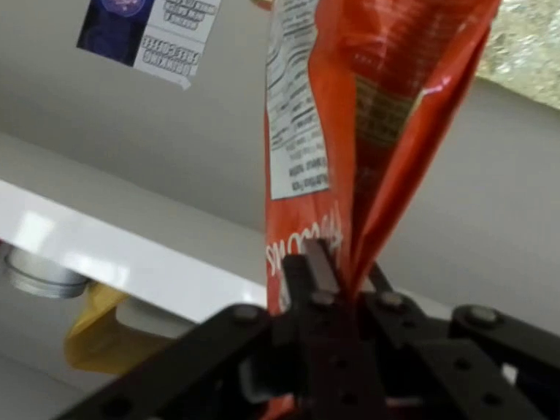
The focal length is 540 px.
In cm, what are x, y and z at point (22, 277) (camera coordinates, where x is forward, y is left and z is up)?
(38.8, 19.5, -5.2)

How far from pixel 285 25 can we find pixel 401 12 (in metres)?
0.042

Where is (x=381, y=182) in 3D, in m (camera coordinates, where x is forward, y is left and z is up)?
(0.149, -0.027, 0.007)

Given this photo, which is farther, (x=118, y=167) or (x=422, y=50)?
(x=118, y=167)

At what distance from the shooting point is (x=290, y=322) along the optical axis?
128 millimetres

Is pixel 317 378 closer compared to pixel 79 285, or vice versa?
pixel 317 378

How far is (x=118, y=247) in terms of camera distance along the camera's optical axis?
347mm

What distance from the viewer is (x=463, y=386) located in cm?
9.5

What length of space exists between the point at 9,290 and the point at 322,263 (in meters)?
0.531

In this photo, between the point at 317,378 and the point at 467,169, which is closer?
the point at 317,378

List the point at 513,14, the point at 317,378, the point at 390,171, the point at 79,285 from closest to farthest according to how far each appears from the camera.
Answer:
the point at 317,378 → the point at 390,171 → the point at 79,285 → the point at 513,14

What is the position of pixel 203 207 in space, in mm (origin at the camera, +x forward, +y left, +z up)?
(560, 81, 2)

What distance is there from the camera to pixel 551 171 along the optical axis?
528mm

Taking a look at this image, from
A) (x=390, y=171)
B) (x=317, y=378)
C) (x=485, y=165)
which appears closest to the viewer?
(x=317, y=378)

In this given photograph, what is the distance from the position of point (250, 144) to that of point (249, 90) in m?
0.054

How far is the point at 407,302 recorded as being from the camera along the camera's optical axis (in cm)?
13.2

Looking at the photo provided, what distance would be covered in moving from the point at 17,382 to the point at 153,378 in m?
0.550

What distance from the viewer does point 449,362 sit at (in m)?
0.101

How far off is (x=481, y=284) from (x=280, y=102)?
431 mm

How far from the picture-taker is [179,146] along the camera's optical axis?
1.817 feet

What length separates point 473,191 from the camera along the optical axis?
1.759 ft

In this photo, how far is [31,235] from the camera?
0.351 meters

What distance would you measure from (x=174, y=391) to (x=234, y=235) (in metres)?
0.389
